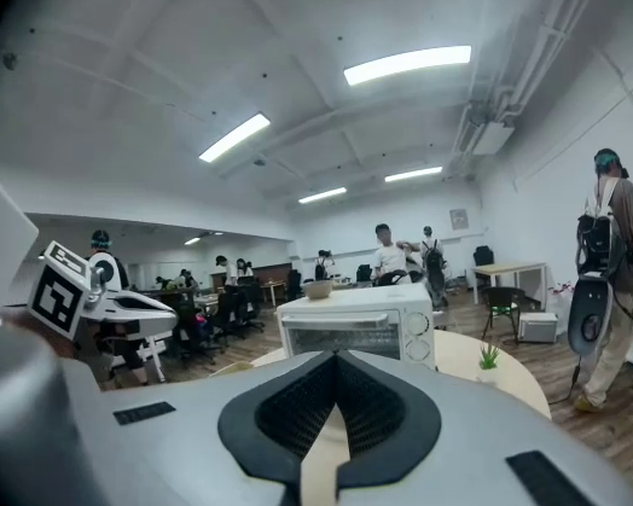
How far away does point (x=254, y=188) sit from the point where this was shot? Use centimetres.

The camera is 464.0 cm from point (x=254, y=188).

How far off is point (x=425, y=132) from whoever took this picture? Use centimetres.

About 273.9 cm from the camera.

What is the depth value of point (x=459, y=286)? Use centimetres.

It's about 376.9 cm away.

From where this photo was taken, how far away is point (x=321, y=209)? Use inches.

About 220.3 in.

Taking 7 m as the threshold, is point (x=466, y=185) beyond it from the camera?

No.

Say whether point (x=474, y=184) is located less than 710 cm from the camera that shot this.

Yes.

